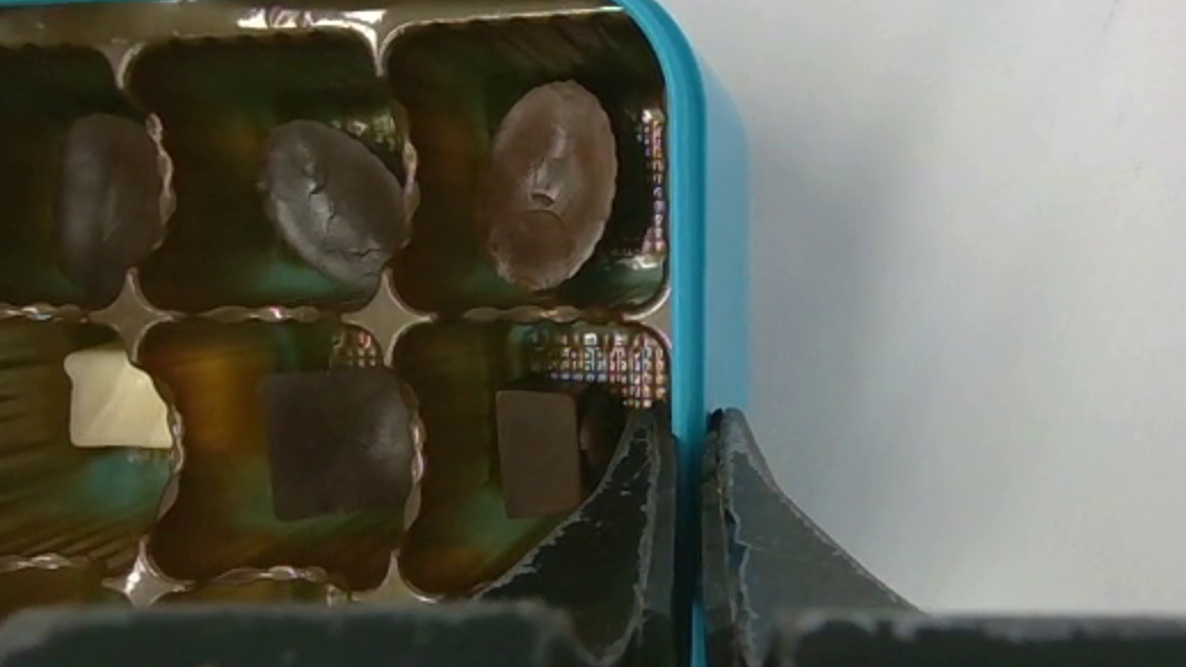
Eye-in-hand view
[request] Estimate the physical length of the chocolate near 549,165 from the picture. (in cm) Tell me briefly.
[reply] Around 3.4 cm, longest side.
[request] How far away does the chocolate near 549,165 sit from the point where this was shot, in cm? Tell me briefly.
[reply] I'd estimate 16.0 cm.
